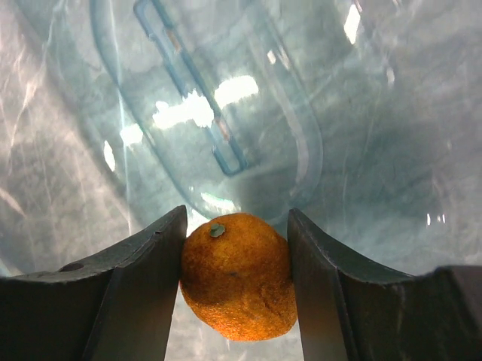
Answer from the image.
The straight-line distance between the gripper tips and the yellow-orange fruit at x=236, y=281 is 1.4 in.
